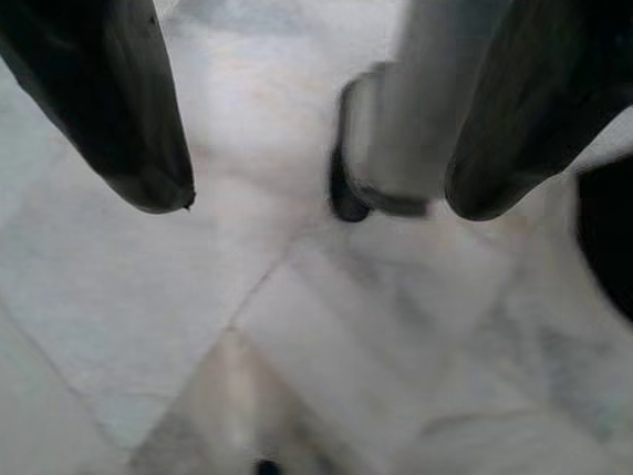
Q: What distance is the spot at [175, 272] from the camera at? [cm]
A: The depth of the spot at [175, 272] is 59.0 cm.
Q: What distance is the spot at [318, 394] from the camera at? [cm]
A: The depth of the spot at [318, 394] is 58.9 cm.
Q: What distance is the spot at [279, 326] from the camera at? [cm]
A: The depth of the spot at [279, 326] is 59.1 cm.
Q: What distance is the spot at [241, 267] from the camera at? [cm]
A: The depth of the spot at [241, 267] is 59.3 cm.
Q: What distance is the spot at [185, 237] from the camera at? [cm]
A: The depth of the spot at [185, 237] is 59.2 cm.
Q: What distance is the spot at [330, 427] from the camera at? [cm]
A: The depth of the spot at [330, 427] is 58.8 cm.
